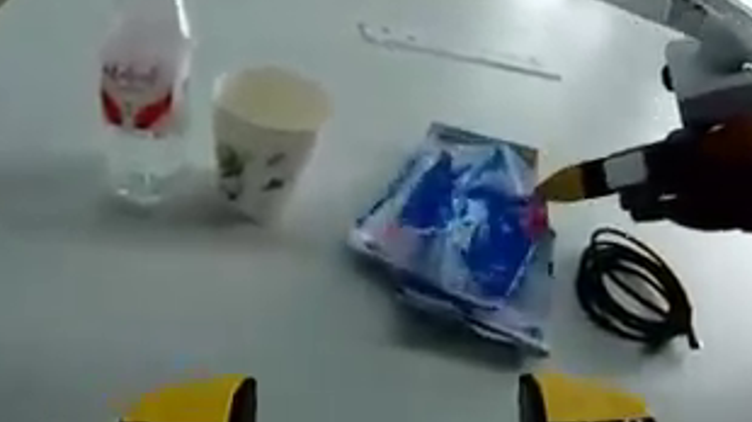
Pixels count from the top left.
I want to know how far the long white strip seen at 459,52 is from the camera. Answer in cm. 65.1 cm
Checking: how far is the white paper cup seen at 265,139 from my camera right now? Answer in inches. 11.0 in
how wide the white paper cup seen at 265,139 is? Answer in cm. 6.0 cm
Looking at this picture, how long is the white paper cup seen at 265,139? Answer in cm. 9.1 cm
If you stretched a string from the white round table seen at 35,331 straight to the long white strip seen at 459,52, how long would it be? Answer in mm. 567 mm
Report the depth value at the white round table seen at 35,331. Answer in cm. 20.9 cm
